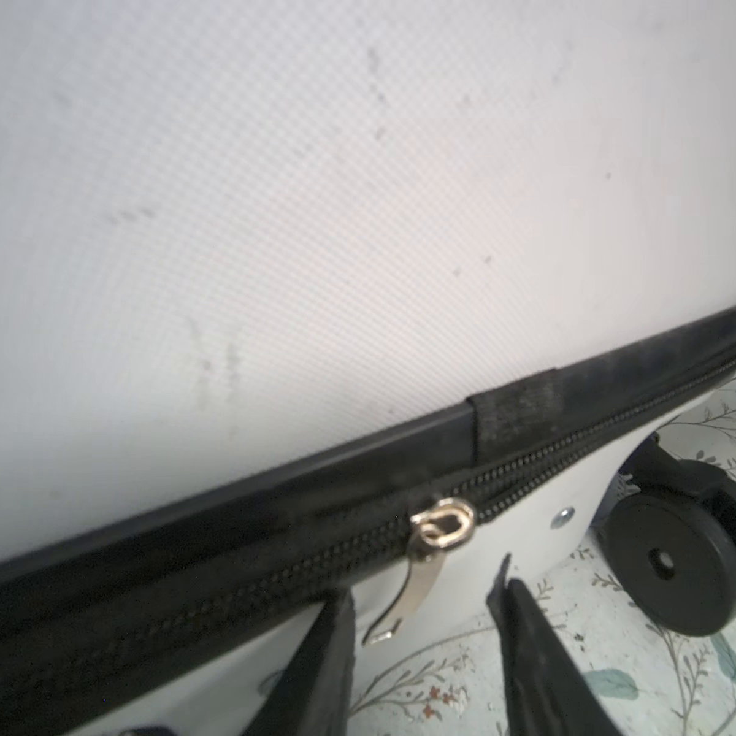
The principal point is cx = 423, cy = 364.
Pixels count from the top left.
Where in 3D space is the black wheel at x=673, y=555, relative to the camera? Use the camera axes x right, y down, z forward and give the answer in cm.
=> (10.4, 7.4, 17.4)
How far is the silver zip slider from the fingertips along the camera's axes (x right, y down, z forward)? Express x, y, z in cm as the signed offset from the fingertips to it.
=> (0.4, -2.2, -1.3)
